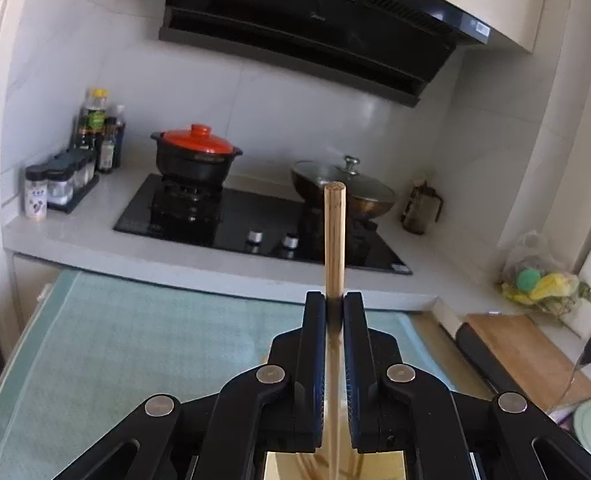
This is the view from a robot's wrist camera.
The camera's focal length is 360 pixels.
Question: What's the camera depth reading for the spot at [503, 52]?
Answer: 0.929 m

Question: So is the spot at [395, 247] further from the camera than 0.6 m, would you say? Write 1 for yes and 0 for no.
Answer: 1

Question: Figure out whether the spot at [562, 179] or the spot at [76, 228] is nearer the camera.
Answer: the spot at [76, 228]

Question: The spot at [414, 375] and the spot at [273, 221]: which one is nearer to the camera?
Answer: the spot at [414, 375]

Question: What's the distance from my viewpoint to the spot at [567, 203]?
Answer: 0.854 m

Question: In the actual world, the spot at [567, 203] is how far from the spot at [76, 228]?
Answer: 1.303 m

